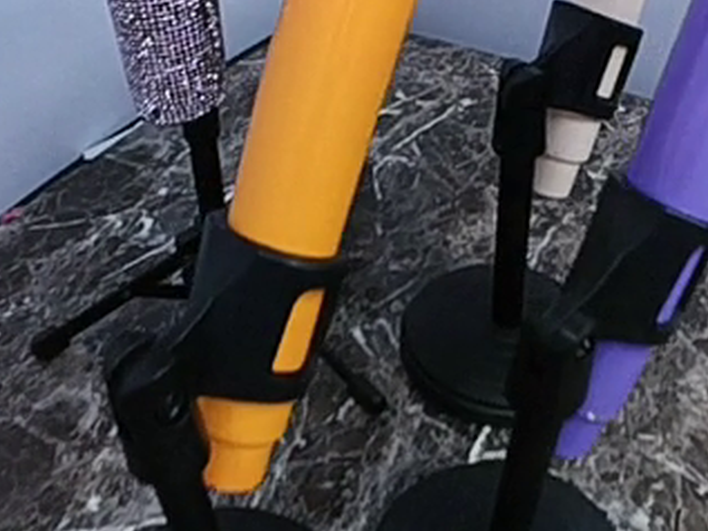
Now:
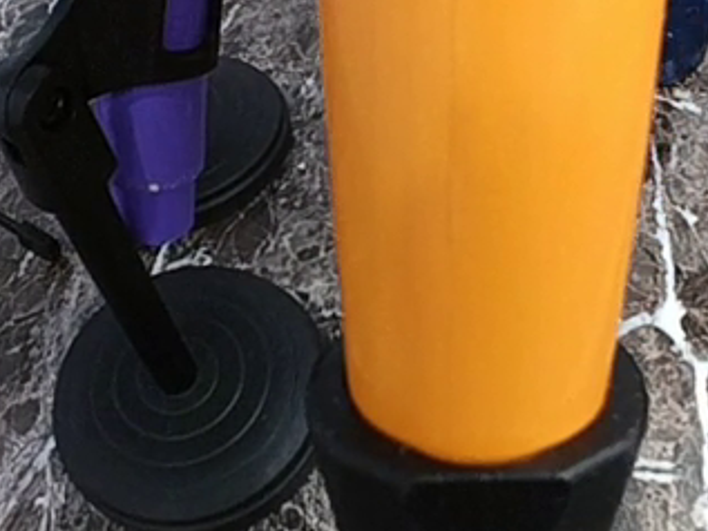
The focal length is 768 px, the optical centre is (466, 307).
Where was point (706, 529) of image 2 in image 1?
out of view
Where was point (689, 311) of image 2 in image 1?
out of view
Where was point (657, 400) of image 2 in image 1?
out of view
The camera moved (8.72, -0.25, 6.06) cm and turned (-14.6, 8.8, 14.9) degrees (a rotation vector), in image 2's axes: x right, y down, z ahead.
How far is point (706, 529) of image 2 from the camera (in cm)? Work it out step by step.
Same point in image 1: out of view, so can't triangulate
Estimated depth ≈ 26.1 cm
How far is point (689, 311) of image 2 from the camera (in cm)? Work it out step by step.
Same point in image 1: out of view, so can't triangulate
Estimated depth ≈ 31.1 cm
